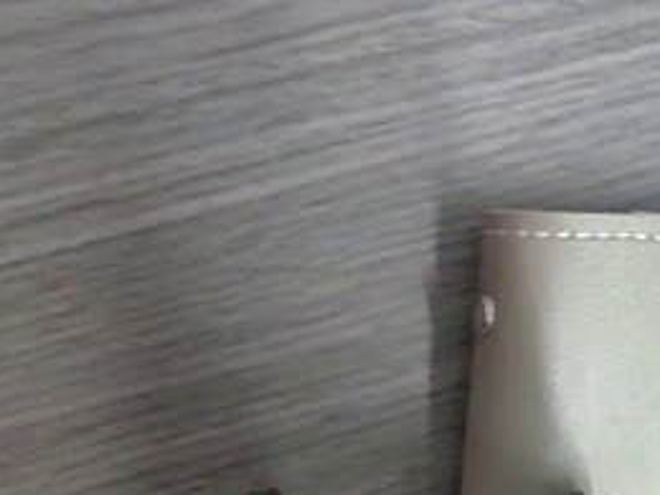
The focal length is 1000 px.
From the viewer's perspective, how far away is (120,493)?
0.487 feet

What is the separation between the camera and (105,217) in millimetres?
148

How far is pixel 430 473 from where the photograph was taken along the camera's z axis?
0.157 meters

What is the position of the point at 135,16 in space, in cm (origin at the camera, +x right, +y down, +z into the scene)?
(-2.7, -3.2, 14.9)

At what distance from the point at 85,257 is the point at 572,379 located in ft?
0.240

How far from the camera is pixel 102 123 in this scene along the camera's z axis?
0.148 m

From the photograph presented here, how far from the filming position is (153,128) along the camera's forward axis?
0.490ft

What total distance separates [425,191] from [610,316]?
34 millimetres

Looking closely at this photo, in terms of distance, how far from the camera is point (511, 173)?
0.159 m

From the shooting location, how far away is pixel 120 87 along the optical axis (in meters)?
0.148

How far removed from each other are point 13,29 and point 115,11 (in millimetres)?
14

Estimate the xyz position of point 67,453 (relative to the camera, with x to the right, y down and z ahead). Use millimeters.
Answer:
(-38, 30, 147)

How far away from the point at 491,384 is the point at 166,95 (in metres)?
0.063

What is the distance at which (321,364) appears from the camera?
154mm

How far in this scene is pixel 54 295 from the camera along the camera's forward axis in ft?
0.483

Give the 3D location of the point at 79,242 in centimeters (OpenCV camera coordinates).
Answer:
(-3.5, 0.0, 14.8)

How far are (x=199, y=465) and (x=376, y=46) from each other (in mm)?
68

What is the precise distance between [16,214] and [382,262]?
2.07 inches
